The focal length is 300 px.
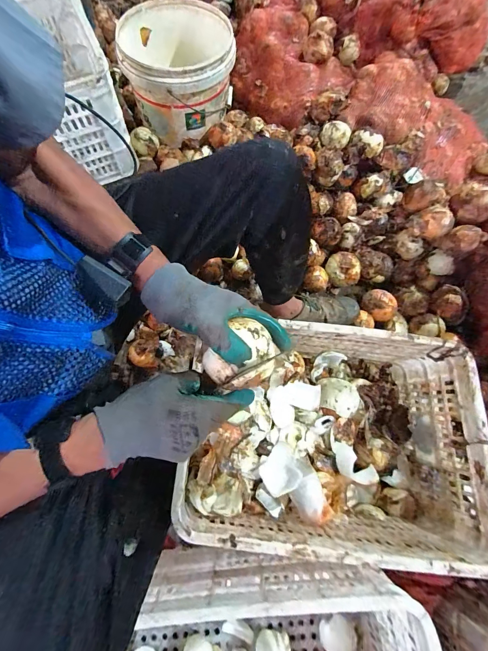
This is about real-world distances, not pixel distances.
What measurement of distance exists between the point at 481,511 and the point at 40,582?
25.66 inches

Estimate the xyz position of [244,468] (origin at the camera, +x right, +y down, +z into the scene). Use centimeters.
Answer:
(-0.4, 24.6, 58.8)

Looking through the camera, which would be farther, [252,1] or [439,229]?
[252,1]

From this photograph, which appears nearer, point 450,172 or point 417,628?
point 417,628

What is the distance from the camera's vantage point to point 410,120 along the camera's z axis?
0.853 meters

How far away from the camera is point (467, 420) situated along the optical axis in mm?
609

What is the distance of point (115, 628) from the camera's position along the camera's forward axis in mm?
380

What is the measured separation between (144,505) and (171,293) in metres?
0.347

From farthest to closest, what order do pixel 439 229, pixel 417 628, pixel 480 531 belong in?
1. pixel 439 229
2. pixel 480 531
3. pixel 417 628

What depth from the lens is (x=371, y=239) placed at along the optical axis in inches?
35.21

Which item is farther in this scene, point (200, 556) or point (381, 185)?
point (381, 185)

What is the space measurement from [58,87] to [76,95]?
41.8cm

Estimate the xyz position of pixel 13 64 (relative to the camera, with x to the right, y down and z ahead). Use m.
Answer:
(-0.188, -0.213, 0.205)

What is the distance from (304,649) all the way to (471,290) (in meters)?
0.887

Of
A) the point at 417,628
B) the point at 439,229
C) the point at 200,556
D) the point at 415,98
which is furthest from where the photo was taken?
the point at 415,98

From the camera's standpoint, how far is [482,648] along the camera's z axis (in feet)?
2.079

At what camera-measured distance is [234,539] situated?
20.03 inches

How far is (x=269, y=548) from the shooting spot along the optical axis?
51.1 centimetres

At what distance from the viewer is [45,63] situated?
23.8cm

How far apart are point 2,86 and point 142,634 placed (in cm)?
95.5

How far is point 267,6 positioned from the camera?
0.859 metres

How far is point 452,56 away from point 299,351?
49.38 inches

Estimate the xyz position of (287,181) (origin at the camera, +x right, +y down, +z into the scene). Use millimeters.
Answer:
(63, -220, 430)
